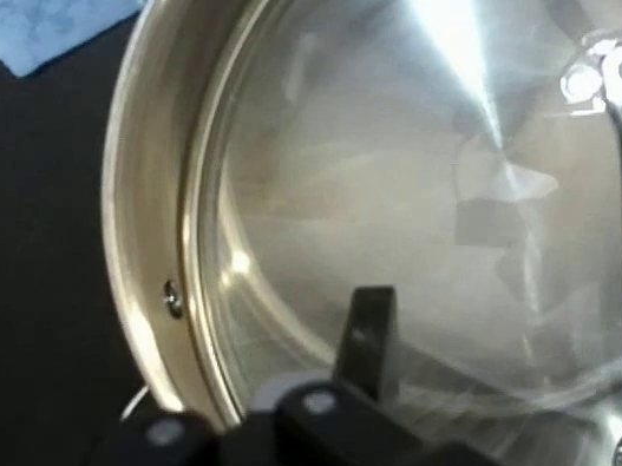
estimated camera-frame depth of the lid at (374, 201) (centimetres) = 33.0
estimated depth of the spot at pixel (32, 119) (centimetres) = 34.8
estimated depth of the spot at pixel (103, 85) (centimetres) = 34.3
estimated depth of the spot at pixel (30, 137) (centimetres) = 35.0
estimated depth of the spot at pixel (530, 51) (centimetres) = 31.0
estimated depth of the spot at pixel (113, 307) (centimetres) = 36.9
